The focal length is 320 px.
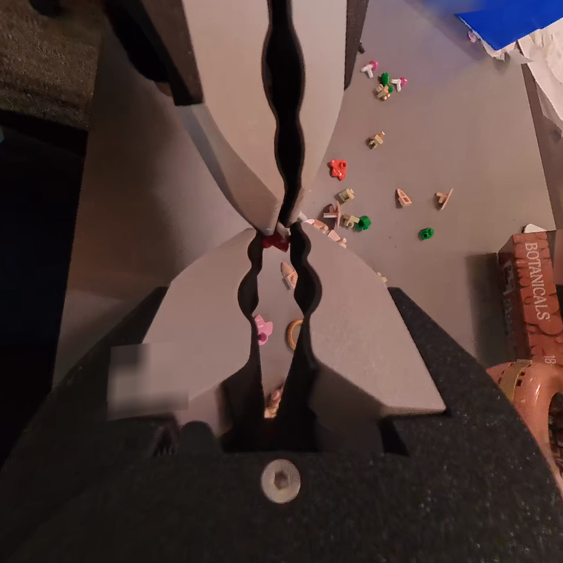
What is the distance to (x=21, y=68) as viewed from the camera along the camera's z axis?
71.8 cm

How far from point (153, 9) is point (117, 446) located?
0.307 ft

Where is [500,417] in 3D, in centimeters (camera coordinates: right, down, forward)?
(4.2, 2.5, 6.4)

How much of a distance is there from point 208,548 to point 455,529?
34 millimetres

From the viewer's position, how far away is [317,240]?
0.114 m

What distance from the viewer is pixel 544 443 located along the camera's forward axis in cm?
17.6

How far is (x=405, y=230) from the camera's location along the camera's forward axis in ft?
0.856

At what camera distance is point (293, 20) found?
93 millimetres

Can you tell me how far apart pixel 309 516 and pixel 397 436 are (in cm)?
2.3

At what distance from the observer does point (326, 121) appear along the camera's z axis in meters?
0.115

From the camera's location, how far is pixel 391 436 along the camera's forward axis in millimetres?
63

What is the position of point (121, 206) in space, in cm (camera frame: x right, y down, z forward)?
(-7.3, -3.6, 14.7)

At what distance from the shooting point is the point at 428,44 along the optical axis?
0.331 metres

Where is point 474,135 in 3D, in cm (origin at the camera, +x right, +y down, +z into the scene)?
(22.1, -17.0, 35.6)

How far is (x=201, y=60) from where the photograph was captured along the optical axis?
0.081 meters

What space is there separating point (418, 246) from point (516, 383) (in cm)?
11.9
